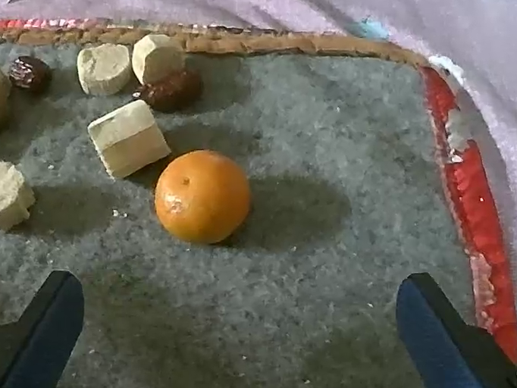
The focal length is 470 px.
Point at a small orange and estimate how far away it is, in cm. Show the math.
Location: (203, 200)
Endpoints: (155, 197), (249, 197)
Size in the image = 249 - 155 = 94 px
True size ~ 3.3 cm
Distance = focal length * true size / size in the image = 470 * 3.3 / 94 = 16.5 cm
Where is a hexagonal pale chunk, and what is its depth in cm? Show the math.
Location: (127, 139)
Endpoints: (98, 154), (156, 125)
Size in the image = sqrt((156 - 98)**2 + (154 - 125)**2) = 65 px
True size ~ 2.6 cm
Distance = focal length * true size / size in the image = 470 * 2.6 / 65 = 18.8 cm
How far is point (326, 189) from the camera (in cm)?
17.9
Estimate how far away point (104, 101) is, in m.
0.224
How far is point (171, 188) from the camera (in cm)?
15.9
